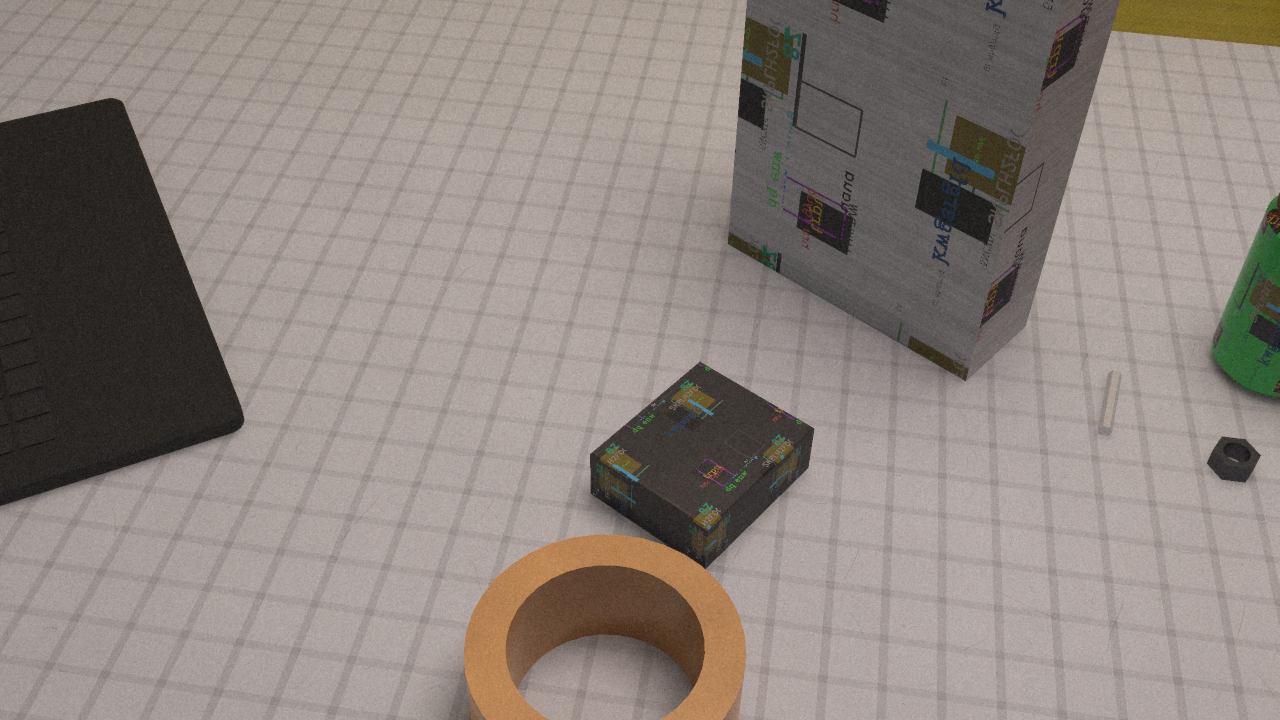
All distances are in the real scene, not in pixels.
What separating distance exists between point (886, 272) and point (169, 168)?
430 millimetres

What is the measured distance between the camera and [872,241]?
0.687m

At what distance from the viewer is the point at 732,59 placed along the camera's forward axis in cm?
91.1

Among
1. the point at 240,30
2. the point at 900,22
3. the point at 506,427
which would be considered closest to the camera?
the point at 900,22

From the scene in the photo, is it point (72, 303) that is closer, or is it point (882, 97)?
point (882, 97)

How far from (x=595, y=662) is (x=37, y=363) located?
324 mm

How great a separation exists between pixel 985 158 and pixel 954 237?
0.162 feet

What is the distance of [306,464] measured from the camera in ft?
2.116

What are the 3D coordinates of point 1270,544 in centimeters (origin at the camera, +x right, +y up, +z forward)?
(28.8, -8.4, 62.0)

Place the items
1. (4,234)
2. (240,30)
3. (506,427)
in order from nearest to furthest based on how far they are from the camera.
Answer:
1. (506,427)
2. (4,234)
3. (240,30)

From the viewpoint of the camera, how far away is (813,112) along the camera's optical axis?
26.37 inches

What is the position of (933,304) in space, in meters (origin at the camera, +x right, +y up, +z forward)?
(0.147, 0.028, 0.680)

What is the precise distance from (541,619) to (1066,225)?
41.4 cm

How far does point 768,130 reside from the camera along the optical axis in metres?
0.698

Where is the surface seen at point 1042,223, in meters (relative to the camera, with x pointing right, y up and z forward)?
(0.195, 0.066, 0.660)

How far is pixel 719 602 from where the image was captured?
533 mm

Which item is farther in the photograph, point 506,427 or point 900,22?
point 506,427

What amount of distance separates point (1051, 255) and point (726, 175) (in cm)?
19.4

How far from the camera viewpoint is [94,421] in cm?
64.6

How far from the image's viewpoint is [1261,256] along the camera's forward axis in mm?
650

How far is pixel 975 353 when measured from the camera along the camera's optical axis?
681 millimetres

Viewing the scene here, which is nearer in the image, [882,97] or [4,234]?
[882,97]

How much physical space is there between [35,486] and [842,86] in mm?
419
